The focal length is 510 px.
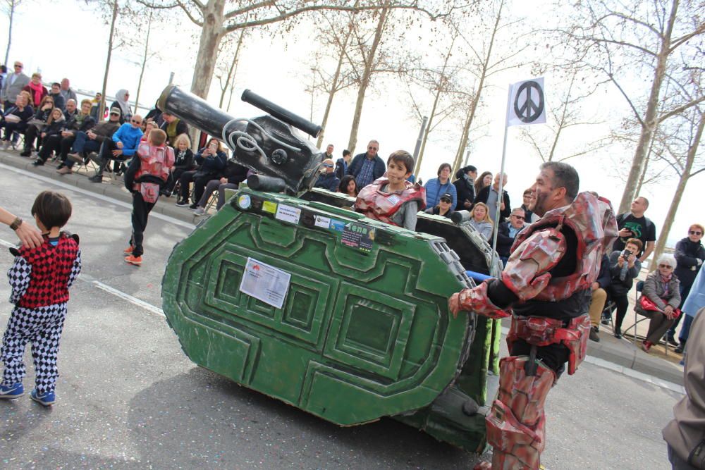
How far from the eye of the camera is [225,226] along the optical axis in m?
3.26

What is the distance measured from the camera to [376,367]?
2920 mm

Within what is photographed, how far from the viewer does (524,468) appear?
262 cm

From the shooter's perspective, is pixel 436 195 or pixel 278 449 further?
pixel 436 195

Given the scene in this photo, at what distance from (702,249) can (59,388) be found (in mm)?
9036

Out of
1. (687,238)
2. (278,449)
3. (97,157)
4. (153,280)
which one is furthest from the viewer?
(97,157)

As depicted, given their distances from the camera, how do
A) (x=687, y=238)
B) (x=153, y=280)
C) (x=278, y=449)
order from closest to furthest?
(x=278, y=449) < (x=153, y=280) < (x=687, y=238)

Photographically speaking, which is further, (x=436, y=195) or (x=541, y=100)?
(x=436, y=195)

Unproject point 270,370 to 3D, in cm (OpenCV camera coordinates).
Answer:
(-51, 84, 316)

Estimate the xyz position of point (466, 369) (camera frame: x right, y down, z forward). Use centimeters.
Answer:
(72, 85, 323)

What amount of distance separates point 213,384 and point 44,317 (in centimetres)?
117

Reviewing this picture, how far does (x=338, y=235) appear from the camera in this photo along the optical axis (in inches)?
118

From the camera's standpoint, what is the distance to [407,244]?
286 cm

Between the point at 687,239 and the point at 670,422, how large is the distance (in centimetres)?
738

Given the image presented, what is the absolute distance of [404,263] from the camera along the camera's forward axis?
2871mm

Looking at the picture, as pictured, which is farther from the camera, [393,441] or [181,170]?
[181,170]

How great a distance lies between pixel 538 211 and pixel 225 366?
212 cm

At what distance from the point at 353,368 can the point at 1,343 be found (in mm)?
2374

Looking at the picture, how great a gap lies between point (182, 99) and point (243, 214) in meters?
0.99

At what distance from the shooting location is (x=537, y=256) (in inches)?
98.5

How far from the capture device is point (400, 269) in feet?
9.44

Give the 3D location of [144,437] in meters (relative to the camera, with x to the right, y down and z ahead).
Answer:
(-1.11, 1.08, 2.71)

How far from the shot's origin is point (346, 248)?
2984mm
